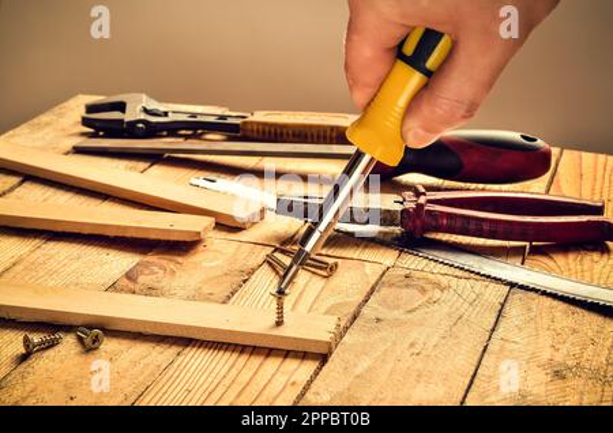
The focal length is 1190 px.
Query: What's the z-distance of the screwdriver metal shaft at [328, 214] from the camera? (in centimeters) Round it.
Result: 68 cm
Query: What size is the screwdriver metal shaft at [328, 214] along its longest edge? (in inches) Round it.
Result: 4 in
